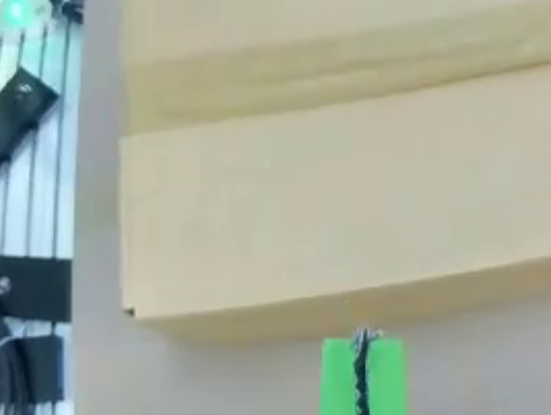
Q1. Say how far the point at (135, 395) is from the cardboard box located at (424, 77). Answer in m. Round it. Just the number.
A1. 0.27

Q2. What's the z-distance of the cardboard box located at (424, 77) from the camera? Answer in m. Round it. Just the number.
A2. 0.40

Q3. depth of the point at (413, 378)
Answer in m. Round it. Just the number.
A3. 0.44

